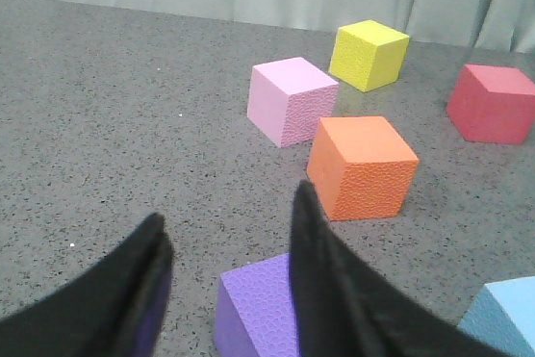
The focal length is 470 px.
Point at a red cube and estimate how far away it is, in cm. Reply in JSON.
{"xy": [495, 101], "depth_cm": 46.9}
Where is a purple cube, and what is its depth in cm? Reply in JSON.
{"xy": [255, 331], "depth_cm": 22.6}
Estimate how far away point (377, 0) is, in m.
0.688
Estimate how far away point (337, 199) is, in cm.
36.3
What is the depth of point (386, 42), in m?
0.538
